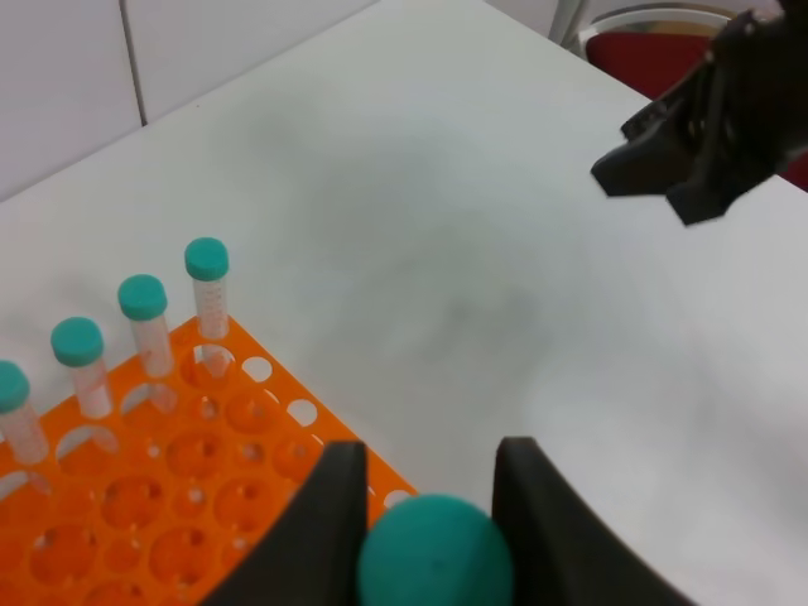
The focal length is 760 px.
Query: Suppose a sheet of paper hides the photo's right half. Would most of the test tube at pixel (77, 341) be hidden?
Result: no
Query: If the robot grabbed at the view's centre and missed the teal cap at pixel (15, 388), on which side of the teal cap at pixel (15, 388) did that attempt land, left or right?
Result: right
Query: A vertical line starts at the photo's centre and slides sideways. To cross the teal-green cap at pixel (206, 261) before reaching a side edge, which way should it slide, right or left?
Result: left
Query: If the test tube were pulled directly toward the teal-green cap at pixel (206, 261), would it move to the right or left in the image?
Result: right
